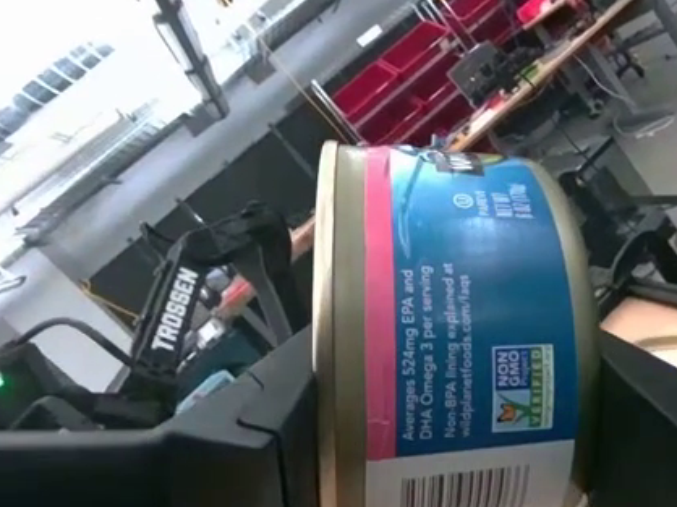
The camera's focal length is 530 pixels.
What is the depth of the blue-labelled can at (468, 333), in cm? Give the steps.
Real size: about 4.3 cm
Endpoints: (315, 335), (595, 332)
Apparent size = sqrt((595 - 315)^2 + (335 - 332)^2) = 280 px
Distance = focal length * real size / apparent size = 530 * 4.3 / 280 = 8.1 cm
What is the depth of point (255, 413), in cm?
6.2
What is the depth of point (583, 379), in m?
0.080
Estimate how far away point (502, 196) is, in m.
0.090
